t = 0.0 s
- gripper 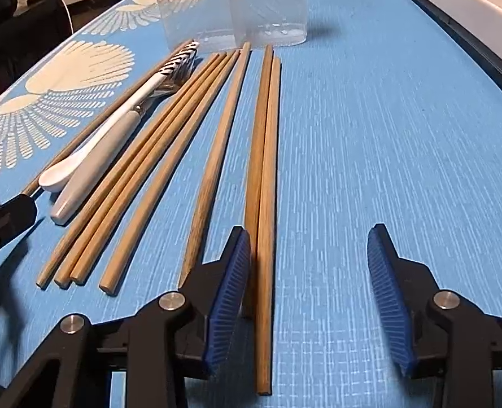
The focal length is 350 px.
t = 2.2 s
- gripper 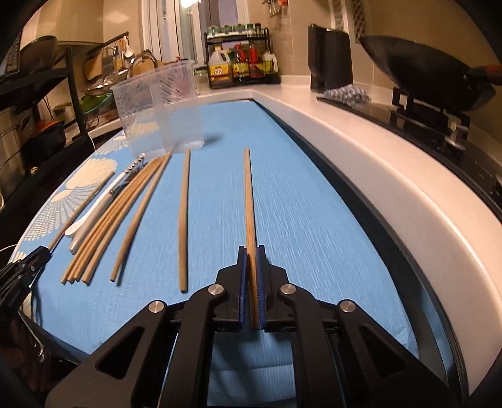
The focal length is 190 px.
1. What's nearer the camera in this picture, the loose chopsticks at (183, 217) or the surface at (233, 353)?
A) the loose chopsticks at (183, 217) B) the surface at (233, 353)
B) the surface at (233, 353)
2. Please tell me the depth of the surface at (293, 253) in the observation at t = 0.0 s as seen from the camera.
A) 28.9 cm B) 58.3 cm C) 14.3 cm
C) 14.3 cm
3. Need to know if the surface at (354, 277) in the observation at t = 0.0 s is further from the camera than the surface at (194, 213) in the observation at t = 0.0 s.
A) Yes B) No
B) No
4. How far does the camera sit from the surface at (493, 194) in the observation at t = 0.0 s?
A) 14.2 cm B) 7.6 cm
A) 14.2 cm
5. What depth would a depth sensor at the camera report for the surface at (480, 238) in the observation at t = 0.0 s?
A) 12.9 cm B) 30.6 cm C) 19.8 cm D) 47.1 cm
A) 12.9 cm
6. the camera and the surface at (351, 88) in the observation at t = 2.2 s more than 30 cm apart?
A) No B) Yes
B) Yes
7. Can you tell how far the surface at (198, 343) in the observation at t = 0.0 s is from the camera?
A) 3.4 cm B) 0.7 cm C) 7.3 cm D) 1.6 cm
C) 7.3 cm
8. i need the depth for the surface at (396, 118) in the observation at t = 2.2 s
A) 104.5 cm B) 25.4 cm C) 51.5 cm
B) 25.4 cm
